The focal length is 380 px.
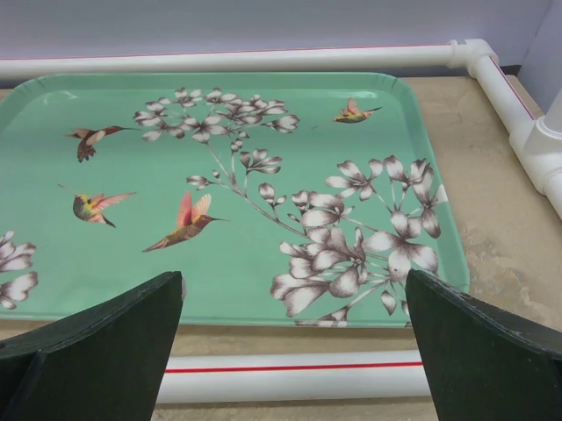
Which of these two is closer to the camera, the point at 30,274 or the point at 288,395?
the point at 288,395

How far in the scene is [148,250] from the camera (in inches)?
11.77

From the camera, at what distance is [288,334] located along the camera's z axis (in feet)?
0.819

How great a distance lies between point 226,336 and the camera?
25.2 centimetres

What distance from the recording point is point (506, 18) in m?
0.441

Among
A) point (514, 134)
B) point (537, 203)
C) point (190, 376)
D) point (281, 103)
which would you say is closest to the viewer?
point (190, 376)

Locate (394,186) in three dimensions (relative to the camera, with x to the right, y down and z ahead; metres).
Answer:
(0.100, -0.021, 0.331)

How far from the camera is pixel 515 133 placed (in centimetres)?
34.9

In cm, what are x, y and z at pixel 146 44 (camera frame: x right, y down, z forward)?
(-16.4, -20.3, 47.2)

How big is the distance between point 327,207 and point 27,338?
0.843ft

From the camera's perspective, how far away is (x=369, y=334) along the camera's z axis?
246mm

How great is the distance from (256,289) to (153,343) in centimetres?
15.9

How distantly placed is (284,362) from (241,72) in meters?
0.356

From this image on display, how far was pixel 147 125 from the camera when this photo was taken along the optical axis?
406mm

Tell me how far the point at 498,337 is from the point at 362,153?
0.297 m

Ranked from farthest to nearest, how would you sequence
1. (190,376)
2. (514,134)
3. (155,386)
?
(514,134) → (190,376) → (155,386)

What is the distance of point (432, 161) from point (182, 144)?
23.8 centimetres

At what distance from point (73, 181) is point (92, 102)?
0.133 metres

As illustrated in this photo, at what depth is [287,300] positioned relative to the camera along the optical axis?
10.41 inches

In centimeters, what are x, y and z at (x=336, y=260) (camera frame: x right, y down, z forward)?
(4.2, 3.8, 28.4)

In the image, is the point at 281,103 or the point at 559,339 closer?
the point at 559,339

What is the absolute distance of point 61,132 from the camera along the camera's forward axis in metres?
0.407

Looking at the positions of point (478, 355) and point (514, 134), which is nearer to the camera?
point (478, 355)
